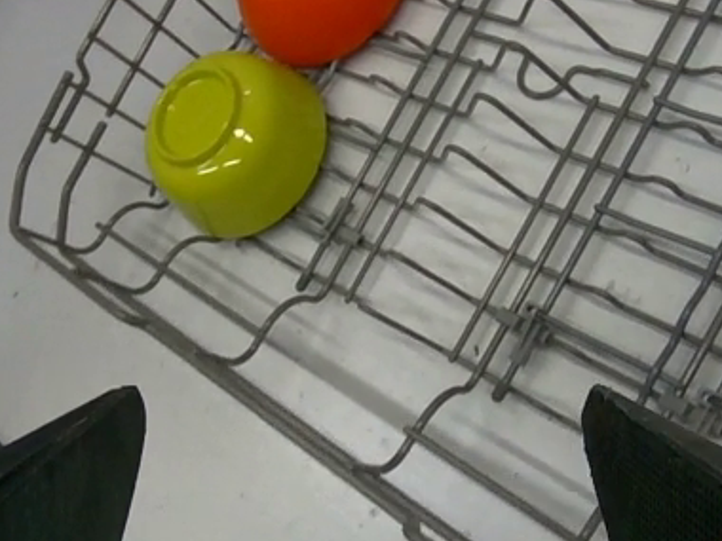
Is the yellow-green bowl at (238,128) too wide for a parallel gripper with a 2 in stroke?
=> yes
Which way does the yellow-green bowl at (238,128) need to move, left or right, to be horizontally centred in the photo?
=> right
